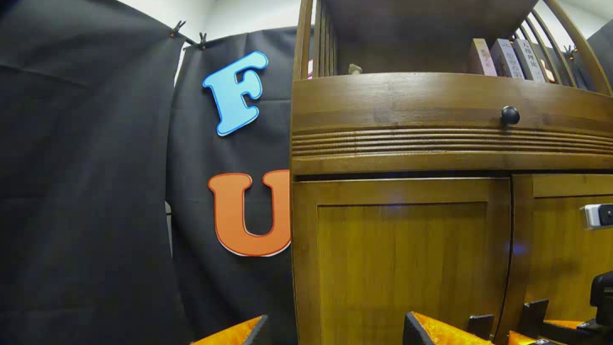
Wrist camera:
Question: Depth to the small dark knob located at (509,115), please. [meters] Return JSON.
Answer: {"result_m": 0.240}

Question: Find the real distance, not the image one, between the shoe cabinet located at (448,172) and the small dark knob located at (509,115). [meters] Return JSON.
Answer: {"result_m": 0.113}

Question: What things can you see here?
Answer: I can see a wooden cabinet with a drawer and doors, a few boxes or books on its upper shelf, dark cloth held by clips, a blue letter F, an orange letter U, and parts of a gripper with orange and black pieces.

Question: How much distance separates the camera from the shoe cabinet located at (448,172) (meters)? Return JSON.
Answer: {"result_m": 0.262}

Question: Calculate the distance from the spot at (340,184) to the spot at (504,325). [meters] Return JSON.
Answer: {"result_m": 0.288}

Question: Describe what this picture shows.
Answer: A brown wooden cabinet stands in front of a dark cloth backdrop decorated with a blue letter F and an orange letter U, with orange and black gripper parts along the bottom edge.

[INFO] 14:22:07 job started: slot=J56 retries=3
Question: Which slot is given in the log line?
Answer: The slot given in the log line is J56.

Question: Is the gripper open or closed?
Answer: The gripper is open, with its fingers apart.

